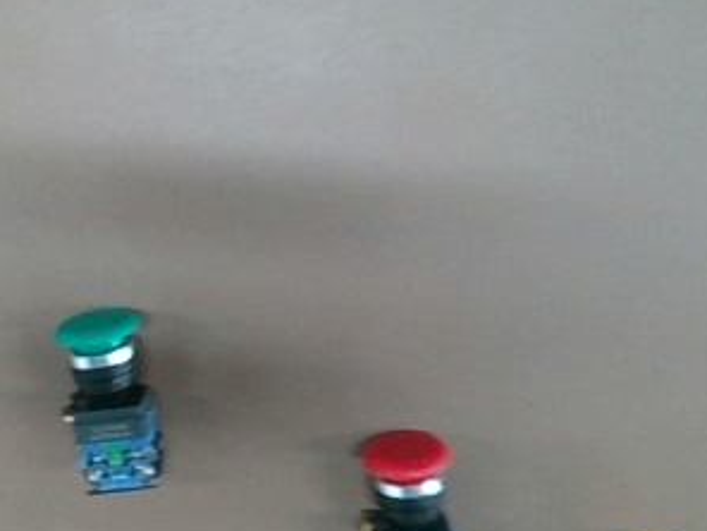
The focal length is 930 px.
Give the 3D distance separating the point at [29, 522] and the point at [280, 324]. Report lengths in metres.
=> 0.157 m
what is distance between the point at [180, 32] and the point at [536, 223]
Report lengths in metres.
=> 0.178 m
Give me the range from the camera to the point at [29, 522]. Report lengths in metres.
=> 0.431 m
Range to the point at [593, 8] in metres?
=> 0.412 m
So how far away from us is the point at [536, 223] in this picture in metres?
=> 0.428 m
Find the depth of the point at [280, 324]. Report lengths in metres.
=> 0.425 m
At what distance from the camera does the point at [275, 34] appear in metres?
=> 0.400 m
